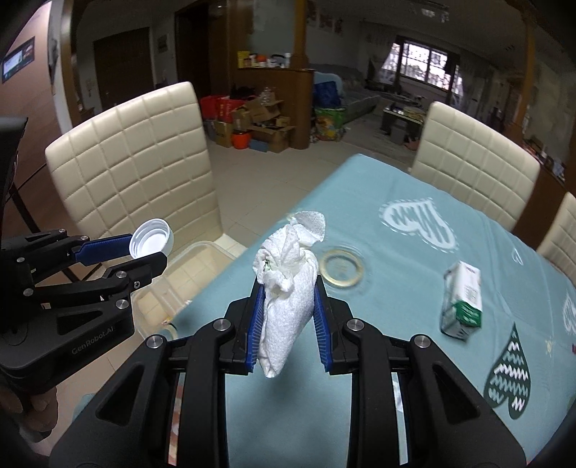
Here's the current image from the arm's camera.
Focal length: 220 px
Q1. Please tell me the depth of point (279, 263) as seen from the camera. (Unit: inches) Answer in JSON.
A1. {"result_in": 4.4}

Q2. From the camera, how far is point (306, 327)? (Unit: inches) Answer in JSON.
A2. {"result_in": 9.0}

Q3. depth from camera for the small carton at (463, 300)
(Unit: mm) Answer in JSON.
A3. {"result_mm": 198}

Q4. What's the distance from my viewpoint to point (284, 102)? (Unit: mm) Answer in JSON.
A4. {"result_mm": 1938}

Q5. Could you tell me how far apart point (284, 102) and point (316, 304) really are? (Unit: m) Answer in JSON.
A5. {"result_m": 2.255}

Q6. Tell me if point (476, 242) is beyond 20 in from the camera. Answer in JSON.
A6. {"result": false}

